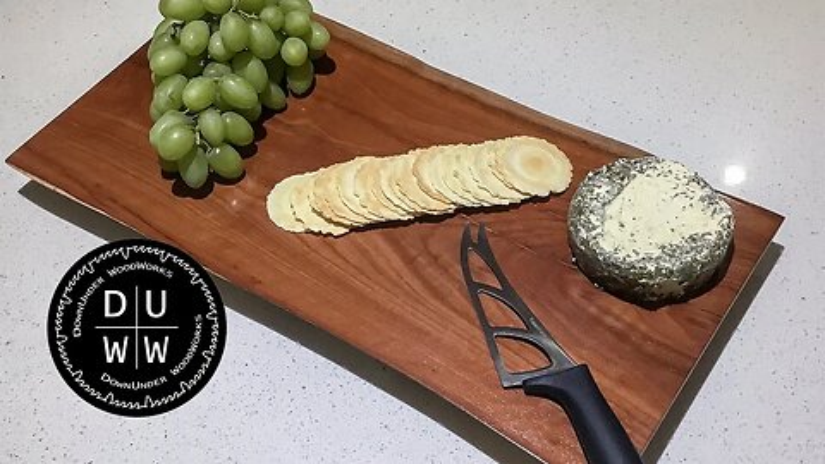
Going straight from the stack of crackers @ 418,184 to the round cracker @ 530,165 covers 7.8cm.
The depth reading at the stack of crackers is 110.4cm.
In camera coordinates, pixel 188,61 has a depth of 113.0cm.
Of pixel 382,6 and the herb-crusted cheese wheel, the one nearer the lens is the herb-crusted cheese wheel.
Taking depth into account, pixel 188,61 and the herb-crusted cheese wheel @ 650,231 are 34.1cm apart.
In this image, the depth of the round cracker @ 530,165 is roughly 111.4cm.
